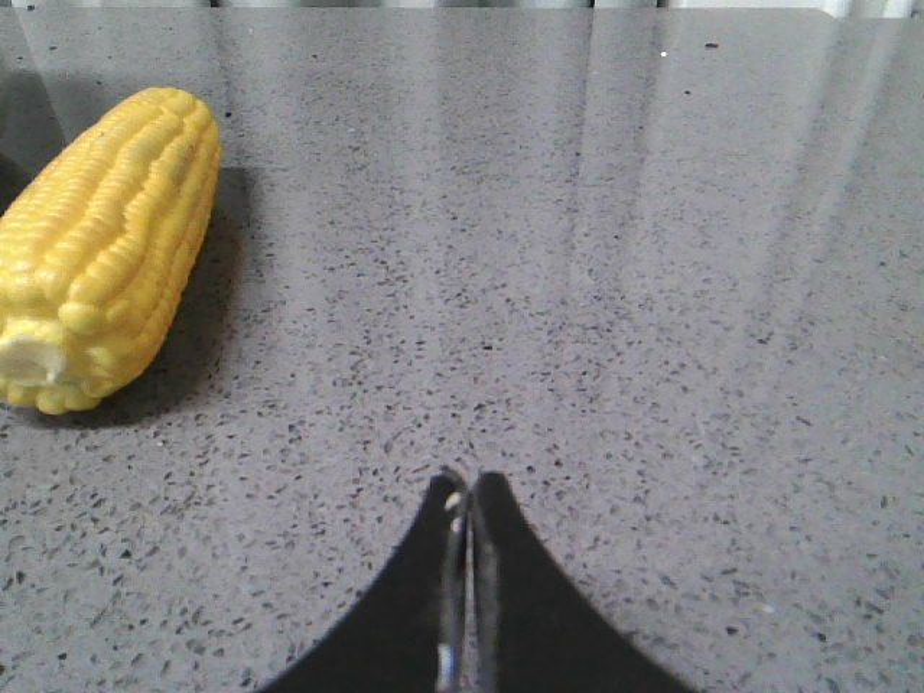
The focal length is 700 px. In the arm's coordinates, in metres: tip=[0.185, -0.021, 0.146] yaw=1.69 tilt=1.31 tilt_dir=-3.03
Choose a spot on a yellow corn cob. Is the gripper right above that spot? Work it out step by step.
Yellow corn cob: pixel (101, 244)
Going straight down, the gripper lands at: (473, 652)
Offset right in the image ≈ -0.090 m
Offset up in the image ≈ 0.080 m
Image right, in the arm's axes = (cos(yaw), sin(yaw)) = (cos(1.69), sin(1.69)) = (-0.119, 0.993)
Image up, in the arm's axes = (-sin(yaw), cos(yaw)) = (-0.993, -0.119)
Move = offset right × image right + offset up × image up = -0.090 × (-0.119, 0.993) + 0.080 × (-0.993, -0.119) = (-0.069, -0.099) m
Goal = tip + move = (0.185, -0.021) + (-0.069, -0.099) = (0.116, -0.120) m
Distance to move = √((-0.069)² + (-0.099)²) = 0.121 m
Lined up (within 0.02 m)? 0.121 ≥ 0.02, so no
